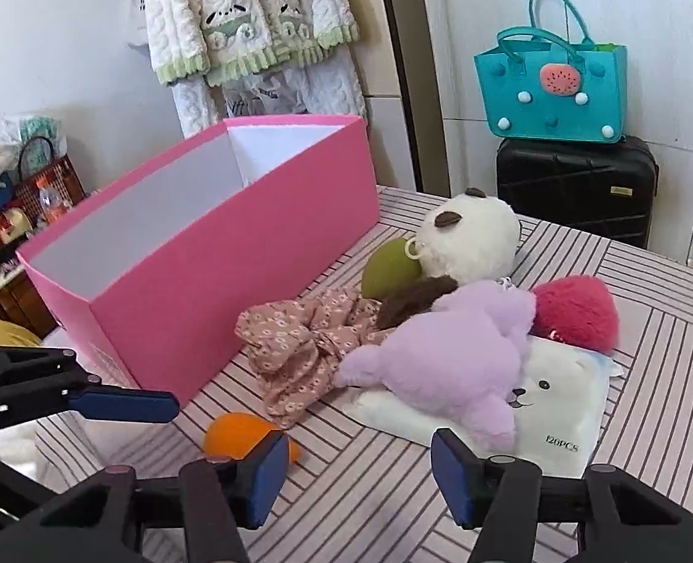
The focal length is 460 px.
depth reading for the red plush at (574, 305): 25.4 cm
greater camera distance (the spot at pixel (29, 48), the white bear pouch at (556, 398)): The spot at pixel (29, 48)
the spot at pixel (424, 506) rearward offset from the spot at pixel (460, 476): 10.2 cm
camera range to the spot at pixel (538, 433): 20.4 cm
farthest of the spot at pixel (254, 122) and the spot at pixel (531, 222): The spot at pixel (254, 122)
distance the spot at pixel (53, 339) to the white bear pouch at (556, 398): 45.4 cm
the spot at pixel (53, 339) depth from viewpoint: 40.4 cm
